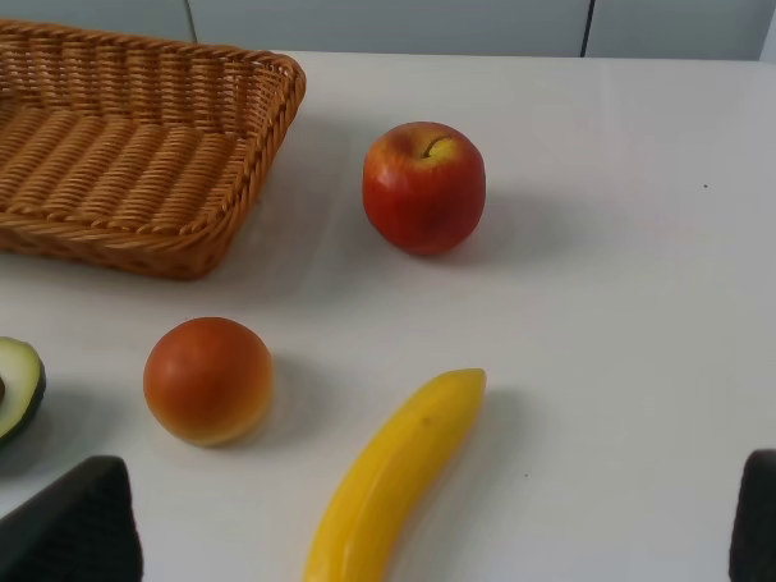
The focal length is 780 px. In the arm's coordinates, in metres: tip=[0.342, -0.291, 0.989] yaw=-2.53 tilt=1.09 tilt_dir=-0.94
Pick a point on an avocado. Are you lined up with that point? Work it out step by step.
Avocado: at (14, 388)
Spot straight below the gripper: below the picture
Offset right in the picture ≈ -0.203 m
Offset up in the picture ≈ 0.165 m
Picture right, in the arm's axes = (cos(yaw), sin(yaw)) = (cos(-2.53), sin(-2.53)) = (-0.819, -0.574)
Picture up, in the arm's axes = (-sin(yaw), cos(yaw)) = (0.574, -0.819)
Move = offset right × picture right + offset up × picture up = -0.203 × (-0.819, -0.574) + 0.165 × (0.574, -0.819) = (0.261, -0.019) m
Goal = tip + move = (0.342, -0.291) + (0.261, -0.019) = (0.603, -0.310) m
Length of the move = √(0.261² + (-0.019)²) = 0.262 m
Lined up (within 0.02 m)? 0.262 ≥ 0.02, so no
